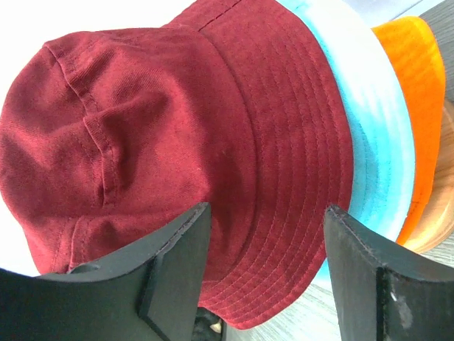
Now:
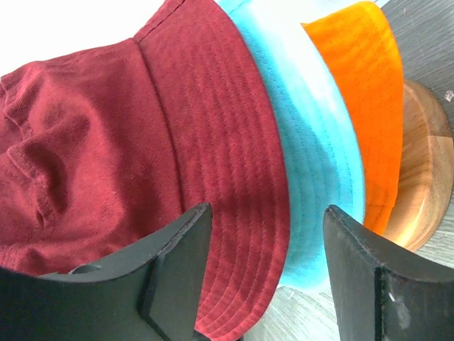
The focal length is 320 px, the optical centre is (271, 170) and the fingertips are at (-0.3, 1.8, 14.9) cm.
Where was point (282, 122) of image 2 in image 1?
[349, 116]
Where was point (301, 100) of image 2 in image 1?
[366, 98]
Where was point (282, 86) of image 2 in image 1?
[346, 85]
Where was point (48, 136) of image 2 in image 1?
[128, 109]
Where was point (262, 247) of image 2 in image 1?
[317, 229]
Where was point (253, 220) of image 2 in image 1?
[317, 203]
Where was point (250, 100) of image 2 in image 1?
[325, 94]
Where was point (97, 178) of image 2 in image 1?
[180, 155]
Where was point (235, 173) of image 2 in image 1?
[309, 158]
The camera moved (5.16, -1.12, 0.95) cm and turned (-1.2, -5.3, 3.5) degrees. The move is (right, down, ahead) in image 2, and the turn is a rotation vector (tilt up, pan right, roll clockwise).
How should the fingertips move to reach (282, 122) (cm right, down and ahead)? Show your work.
In image 1: (349, 116)
Lens distortion: small
Without the rotation = (349, 116) rotated by (1.2, 5.3, -3.5) degrees = (378, 102)
Shift in x = 378 − 282 = 96 px
Pixels from centre = 378 − 271 = 107 px
Depth = (focal length × move right − pixels from centre × move ahead) ÷ shift = (320 × 5.16 − 107 × 0.95) ÷ 96 = (1651.2 − 101.65) ÷ 96 = 1549.55 ÷ 96 = 16.1 cm
Right of the camera = (x − centre x) × depth ÷ focal length = (282 − 271) × 16.1 ÷ 320 = 0.6 cm
Down from the camera = (y − centre y) × depth ÷ focal length = (122 − 170) × 16.1 ÷ 320 = -2.4 cm
Offset = (right, down, depth) − fingertips = (0.6, -2.4, 16.1) − (-0.3, 1.8, 14.9) = (0.9, -4.2, 1.2) cm
Between the fingers? no
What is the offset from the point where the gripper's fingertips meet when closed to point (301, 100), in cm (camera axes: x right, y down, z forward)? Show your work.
In image 1: (366, 98)
Lens distortion: small
Without the rotation = (366, 98) rotated by (1.2, 5.3, -3.5) degrees = (395, 82)
Shift in x = 395 − 301 = 94 px
Pixels from centre = 395 − 271 = 124 px
Depth = (focal length × move right − pixels from centre × move ahead) ÷ shift = (320 × 5.16 − 124 × 0.95) ÷ 94 = (1651.2 − 117.8) ÷ 94 = 1533.4 ÷ 94 = 16.3 cm
Right of the camera = (x − centre x) × depth ÷ focal length = (301 − 271) × 16.3 ÷ 320 = 1.5 cm
Down from the camera = (y − centre y) × depth ÷ focal length = (100 − 170) × 16.3 ÷ 320 = -3.6 cm
Offset = (right, down, depth) − fingertips = (1.5, -3.6, 16.3) − (-0.3, 1.8, 14.9) = (1.8, -5.4, 1.4) cm
Between the fingers? no
